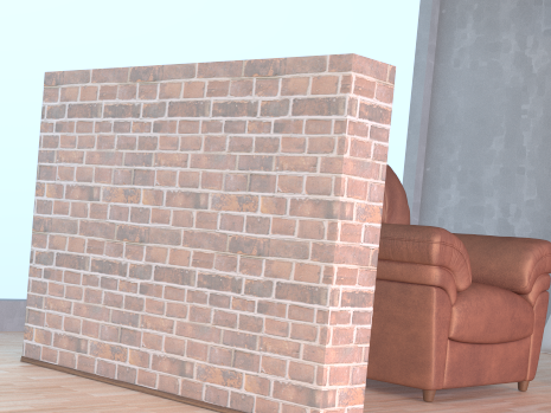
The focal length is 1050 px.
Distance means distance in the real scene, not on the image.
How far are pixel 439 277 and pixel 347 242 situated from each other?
0.83 m

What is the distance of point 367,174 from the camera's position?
2969 mm

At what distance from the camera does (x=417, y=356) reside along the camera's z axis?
3694 millimetres

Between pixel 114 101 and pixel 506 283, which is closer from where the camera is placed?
pixel 114 101

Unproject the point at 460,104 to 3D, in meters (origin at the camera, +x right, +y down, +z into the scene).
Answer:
(1.21, -0.66, 6.95)

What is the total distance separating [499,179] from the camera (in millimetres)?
6704

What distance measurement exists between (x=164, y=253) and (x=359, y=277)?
0.70 m

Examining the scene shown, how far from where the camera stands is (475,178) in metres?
6.82

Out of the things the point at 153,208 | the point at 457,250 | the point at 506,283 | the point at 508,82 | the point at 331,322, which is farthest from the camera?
the point at 508,82

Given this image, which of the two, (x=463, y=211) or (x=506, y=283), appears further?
(x=463, y=211)

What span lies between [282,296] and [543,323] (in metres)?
1.67

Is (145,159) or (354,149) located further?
(145,159)

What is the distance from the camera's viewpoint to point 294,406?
115 inches

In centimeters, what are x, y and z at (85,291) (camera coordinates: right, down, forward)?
(-65, 29, 359)

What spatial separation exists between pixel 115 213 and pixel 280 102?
78 cm

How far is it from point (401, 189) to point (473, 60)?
8.34 ft

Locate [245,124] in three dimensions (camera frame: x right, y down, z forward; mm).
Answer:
(-88, -241, 3142)

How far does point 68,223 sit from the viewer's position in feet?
12.1

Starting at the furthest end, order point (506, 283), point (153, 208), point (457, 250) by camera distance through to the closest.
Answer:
point (506, 283) → point (457, 250) → point (153, 208)

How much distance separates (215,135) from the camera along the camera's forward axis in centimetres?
323

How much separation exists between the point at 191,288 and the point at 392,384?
3.99ft

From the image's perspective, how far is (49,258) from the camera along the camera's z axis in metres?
3.74

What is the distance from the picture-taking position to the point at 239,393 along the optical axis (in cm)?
307
